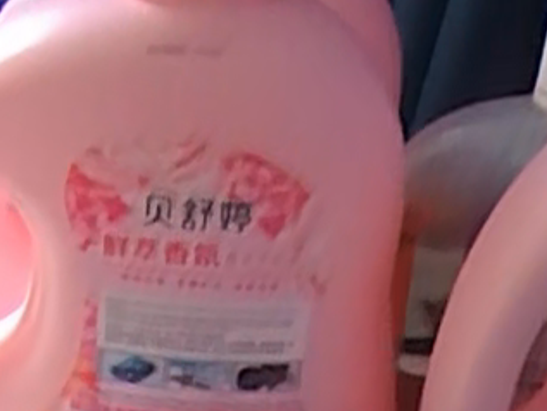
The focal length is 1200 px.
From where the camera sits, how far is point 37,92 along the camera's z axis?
0.48 m

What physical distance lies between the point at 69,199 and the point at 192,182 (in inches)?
1.95

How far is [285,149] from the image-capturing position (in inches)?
17.68

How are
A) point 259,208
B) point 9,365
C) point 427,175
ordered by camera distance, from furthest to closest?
1. point 427,175
2. point 9,365
3. point 259,208

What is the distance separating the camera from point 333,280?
49.8 centimetres

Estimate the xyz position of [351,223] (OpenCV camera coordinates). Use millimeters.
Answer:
(32, 8, 500)

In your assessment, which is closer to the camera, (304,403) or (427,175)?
(304,403)

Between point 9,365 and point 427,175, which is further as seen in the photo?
point 427,175

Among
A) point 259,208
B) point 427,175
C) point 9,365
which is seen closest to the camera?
point 259,208

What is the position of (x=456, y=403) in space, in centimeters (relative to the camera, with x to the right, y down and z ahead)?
(7.2, 7.8, 47.4)

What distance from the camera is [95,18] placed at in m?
0.46

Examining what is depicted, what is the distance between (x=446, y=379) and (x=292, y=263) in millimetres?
76

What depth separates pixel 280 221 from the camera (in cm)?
47.2

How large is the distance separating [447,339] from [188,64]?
5.67 inches

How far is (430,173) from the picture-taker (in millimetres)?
573

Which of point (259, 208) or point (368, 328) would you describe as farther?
point (368, 328)

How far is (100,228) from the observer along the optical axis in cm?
46.8

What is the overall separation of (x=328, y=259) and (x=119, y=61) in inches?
4.71

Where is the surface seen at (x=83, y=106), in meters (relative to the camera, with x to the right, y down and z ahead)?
(-0.074, -0.039, 0.469)

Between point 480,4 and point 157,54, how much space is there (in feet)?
0.99

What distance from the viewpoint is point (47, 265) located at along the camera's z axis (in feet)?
1.62

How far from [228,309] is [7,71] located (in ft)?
0.44

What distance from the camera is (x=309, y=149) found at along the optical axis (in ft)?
1.50
